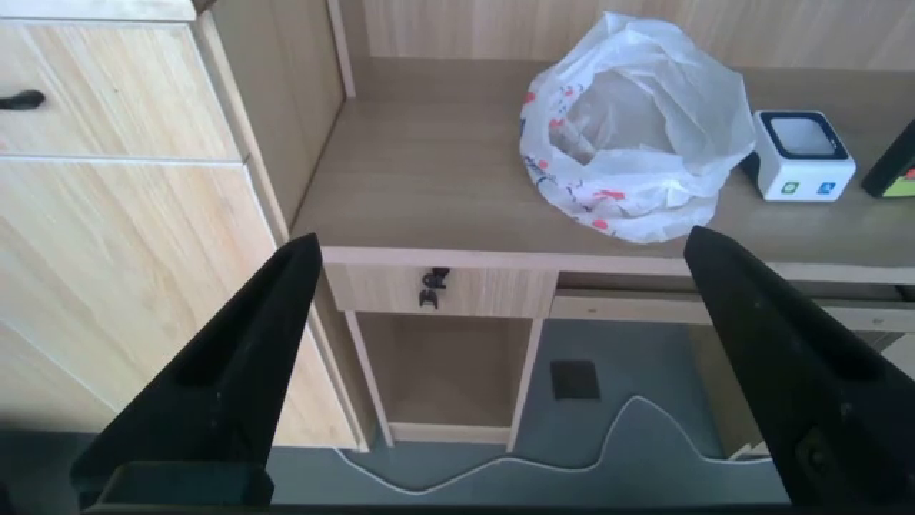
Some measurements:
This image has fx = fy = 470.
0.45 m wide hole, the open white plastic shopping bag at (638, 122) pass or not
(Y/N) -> Y.
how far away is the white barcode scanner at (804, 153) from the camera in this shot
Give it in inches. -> 22.6 in.
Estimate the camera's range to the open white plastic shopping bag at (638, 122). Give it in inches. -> 26.5 in.
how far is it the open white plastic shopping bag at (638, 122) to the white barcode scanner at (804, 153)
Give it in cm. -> 20.5 cm.
